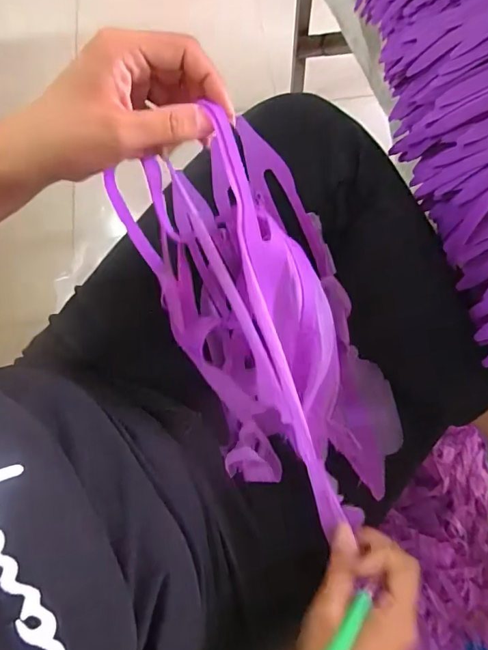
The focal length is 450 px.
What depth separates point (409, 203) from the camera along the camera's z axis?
440 mm

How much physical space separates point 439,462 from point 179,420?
21.80 inches

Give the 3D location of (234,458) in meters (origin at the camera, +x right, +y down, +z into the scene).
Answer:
(-0.008, 0.114, 0.385)

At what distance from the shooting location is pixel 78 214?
96.8 cm

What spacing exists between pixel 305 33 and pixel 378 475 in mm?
1298

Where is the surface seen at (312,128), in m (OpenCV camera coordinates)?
(0.066, -0.189, 0.431)

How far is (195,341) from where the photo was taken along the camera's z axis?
38.0 centimetres

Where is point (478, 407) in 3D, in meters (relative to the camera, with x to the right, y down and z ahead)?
(0.229, 0.081, 0.434)

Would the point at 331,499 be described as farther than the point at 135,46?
Yes

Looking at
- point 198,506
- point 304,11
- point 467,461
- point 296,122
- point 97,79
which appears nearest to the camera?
point 97,79

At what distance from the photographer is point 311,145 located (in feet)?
1.453

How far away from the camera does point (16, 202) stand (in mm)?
313

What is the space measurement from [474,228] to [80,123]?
29.8 centimetres

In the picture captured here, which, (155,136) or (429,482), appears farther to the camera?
(429,482)

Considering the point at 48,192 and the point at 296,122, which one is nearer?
the point at 296,122

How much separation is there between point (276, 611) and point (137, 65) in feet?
1.558

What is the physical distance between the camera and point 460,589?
0.675 meters

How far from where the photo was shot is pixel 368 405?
17.17 inches

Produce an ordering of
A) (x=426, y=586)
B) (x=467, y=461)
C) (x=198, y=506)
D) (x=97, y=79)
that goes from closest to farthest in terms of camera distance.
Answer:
(x=97, y=79)
(x=198, y=506)
(x=426, y=586)
(x=467, y=461)

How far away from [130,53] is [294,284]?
17.6 centimetres

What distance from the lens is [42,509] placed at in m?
0.230

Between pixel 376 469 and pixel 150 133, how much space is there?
1.128 feet

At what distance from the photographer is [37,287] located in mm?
1161
